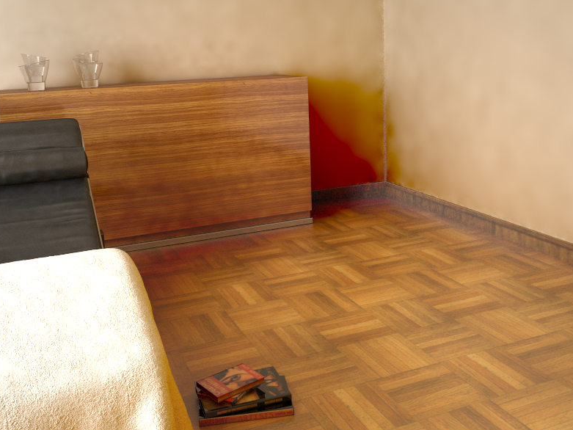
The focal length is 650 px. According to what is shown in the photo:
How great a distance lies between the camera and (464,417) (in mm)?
1936

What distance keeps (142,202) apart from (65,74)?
34.6 inches

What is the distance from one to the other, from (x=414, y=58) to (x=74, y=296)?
301 cm

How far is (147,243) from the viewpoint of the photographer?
11.9 feet

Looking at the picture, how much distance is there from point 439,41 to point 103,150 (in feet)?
6.74

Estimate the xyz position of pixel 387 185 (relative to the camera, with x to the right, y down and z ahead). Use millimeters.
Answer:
(720, -214, 4627)

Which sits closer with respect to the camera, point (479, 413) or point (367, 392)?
point (479, 413)

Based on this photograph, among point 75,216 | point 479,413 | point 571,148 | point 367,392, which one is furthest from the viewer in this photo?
point 571,148

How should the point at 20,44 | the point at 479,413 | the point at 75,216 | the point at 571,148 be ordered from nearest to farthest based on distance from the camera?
the point at 479,413
the point at 75,216
the point at 571,148
the point at 20,44

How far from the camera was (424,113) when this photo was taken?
4.08 meters

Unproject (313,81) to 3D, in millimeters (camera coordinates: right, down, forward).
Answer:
(181, -886, 4257)

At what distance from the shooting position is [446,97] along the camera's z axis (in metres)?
3.85

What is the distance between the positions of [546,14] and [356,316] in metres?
1.72

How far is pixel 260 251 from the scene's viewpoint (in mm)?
3510

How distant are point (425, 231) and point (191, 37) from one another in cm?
182

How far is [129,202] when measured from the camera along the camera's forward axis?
11.6 ft

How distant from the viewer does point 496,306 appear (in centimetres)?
269

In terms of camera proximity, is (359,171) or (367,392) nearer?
(367,392)

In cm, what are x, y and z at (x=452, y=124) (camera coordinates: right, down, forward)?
(99, -54, 383)

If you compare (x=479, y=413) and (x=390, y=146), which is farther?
(x=390, y=146)

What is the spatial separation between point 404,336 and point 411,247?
1.07 m

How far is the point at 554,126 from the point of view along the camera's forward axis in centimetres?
310

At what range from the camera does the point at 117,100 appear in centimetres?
338
